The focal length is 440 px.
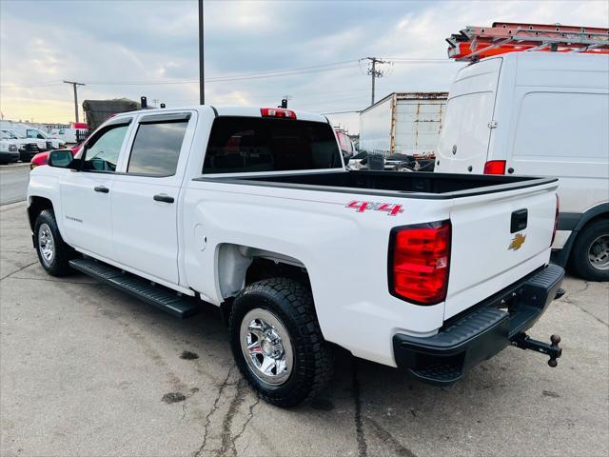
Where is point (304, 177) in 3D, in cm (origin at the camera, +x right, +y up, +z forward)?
(0, 47, 404)

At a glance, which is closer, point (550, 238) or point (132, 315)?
point (550, 238)

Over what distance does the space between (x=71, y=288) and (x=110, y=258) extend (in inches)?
52.0

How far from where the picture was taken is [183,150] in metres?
3.39

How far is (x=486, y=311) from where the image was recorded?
8.10 feet

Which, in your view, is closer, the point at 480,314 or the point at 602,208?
the point at 480,314

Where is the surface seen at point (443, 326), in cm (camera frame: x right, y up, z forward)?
(72, -50, 226)

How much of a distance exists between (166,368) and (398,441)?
6.01 feet

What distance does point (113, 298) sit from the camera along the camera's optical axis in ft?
16.1

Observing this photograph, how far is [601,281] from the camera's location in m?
5.63

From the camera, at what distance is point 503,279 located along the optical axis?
2.70m

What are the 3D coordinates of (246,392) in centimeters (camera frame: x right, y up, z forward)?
(-41, -117, 310)

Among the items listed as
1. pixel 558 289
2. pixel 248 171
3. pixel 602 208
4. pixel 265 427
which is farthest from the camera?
pixel 602 208

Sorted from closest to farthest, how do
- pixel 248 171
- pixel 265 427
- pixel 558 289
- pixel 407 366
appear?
pixel 407 366 → pixel 265 427 → pixel 558 289 → pixel 248 171

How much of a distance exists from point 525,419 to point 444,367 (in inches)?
40.1

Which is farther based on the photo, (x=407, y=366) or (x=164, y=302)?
(x=164, y=302)

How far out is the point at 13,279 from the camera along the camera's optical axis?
548 cm

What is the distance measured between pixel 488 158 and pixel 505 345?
340 centimetres

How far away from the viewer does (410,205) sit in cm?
208

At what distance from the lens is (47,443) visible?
8.36ft

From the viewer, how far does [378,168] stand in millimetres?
7480

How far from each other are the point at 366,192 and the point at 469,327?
89 centimetres

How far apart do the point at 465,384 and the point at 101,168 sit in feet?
12.6
